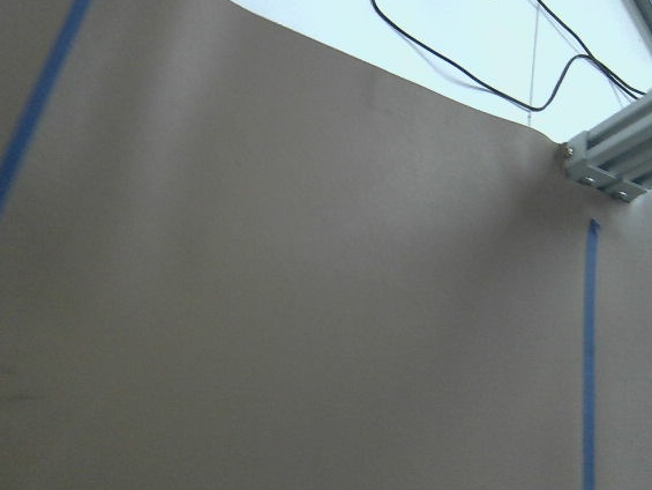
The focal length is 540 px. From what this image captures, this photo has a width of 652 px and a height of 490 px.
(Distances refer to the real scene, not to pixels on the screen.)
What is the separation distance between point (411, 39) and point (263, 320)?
1.251ft

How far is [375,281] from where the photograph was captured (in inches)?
13.95

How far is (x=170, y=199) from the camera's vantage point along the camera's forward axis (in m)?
0.324

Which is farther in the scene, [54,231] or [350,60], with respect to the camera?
[350,60]

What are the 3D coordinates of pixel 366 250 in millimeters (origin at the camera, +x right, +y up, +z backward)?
(27, -3, -359)

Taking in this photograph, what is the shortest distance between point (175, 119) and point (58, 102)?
0.226 ft

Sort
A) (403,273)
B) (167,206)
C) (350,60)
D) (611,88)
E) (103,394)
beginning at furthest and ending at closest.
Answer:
(611,88) → (350,60) → (403,273) → (167,206) → (103,394)

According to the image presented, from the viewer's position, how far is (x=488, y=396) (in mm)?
356

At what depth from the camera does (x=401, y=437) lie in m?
0.328

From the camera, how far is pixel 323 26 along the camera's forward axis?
0.532m

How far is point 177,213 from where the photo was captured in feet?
1.059

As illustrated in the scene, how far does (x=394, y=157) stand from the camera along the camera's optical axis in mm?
389

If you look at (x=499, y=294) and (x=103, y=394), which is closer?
(x=103, y=394)

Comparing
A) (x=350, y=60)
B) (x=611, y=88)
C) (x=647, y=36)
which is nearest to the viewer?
(x=350, y=60)

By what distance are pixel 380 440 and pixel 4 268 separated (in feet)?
0.765

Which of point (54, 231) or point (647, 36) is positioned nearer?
point (54, 231)

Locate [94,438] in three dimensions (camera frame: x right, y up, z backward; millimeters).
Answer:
(-119, -100, -273)

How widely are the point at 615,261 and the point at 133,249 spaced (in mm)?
363

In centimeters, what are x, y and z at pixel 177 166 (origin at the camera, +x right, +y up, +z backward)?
(-9.2, 4.8, -33.2)

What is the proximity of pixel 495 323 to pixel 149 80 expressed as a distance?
28.3 cm

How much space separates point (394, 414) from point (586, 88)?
49.8 cm

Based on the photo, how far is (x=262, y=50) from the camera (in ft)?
1.240

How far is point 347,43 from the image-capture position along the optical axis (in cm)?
53.6
